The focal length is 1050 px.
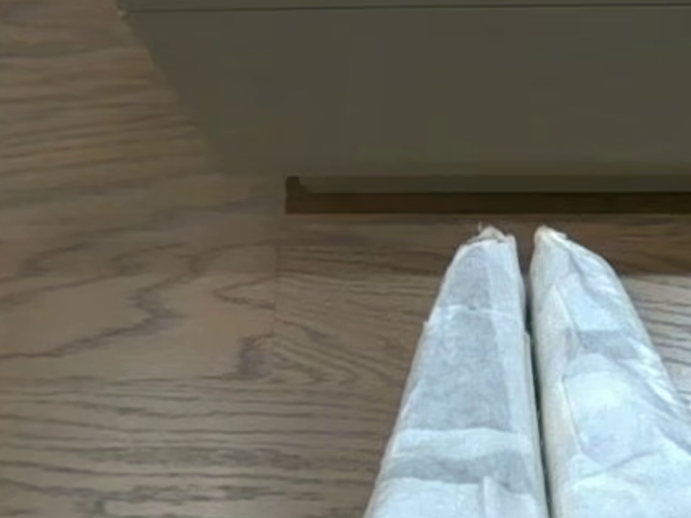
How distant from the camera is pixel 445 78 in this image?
705 mm

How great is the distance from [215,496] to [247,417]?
7.2cm

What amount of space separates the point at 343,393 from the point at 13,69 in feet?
1.508

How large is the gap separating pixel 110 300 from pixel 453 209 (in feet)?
1.041

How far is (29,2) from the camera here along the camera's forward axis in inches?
42.75

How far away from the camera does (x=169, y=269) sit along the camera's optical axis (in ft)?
3.182

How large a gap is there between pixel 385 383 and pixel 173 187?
0.272m

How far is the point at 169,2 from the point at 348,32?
0.349 feet

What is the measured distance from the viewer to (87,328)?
96.2 centimetres

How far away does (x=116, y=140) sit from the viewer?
1.021 m

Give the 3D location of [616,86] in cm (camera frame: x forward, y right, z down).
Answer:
(70.0, 18.3, -11.5)

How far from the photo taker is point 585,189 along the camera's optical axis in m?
0.896

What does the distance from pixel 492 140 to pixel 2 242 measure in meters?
0.477

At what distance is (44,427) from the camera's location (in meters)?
0.937

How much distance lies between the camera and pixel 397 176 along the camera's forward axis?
89.4 centimetres

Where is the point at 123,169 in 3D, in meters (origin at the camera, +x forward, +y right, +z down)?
(1.010, -0.200, -0.081)

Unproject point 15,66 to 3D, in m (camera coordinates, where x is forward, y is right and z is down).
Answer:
(1.062, -0.311, -0.183)

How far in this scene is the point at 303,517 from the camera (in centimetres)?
88.0
